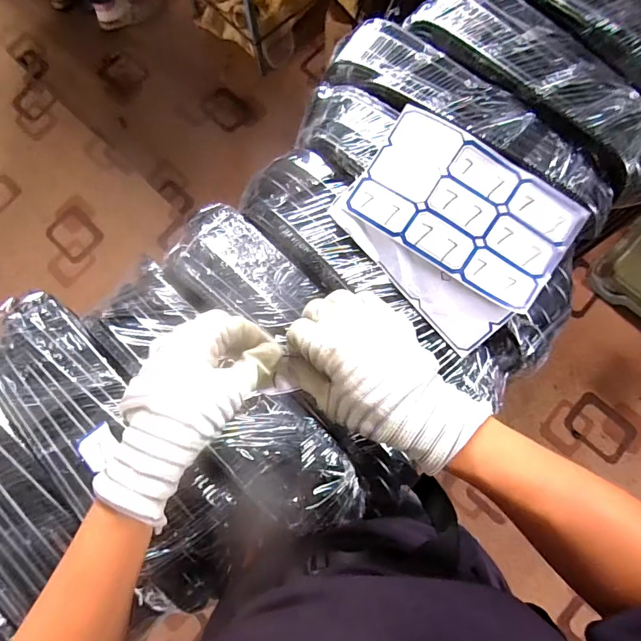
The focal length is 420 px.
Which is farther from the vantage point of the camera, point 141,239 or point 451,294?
point 141,239

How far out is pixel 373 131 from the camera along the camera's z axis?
17.29 inches

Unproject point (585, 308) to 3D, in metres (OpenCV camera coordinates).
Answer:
(0.859, -0.039, 1.368)

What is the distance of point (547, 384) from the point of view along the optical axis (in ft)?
4.32

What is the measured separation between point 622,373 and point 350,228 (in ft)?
4.28

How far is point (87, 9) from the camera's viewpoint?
1.57m

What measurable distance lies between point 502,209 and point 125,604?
424mm

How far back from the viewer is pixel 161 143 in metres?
1.47

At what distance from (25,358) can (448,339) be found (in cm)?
41.4

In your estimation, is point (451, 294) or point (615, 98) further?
point (615, 98)

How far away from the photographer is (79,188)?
4.689 ft

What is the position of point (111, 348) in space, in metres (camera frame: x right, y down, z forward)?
(-0.205, 0.028, 0.416)

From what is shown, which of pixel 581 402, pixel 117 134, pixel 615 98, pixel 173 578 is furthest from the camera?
pixel 117 134

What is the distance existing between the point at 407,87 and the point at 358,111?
0.07 m

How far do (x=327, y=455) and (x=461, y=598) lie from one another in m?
0.18

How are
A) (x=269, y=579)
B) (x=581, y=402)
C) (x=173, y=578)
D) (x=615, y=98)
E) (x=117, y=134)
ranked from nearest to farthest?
1. (x=269, y=579)
2. (x=173, y=578)
3. (x=615, y=98)
4. (x=581, y=402)
5. (x=117, y=134)

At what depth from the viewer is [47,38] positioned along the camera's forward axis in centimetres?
154.9

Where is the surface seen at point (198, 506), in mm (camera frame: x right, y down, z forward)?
(-113, 172, 391)

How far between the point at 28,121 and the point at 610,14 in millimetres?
1718

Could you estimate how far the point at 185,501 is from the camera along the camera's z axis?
15.27 inches

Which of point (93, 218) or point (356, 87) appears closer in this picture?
point (356, 87)

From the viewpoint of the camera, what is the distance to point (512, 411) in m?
1.28

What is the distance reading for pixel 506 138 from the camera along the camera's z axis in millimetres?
455
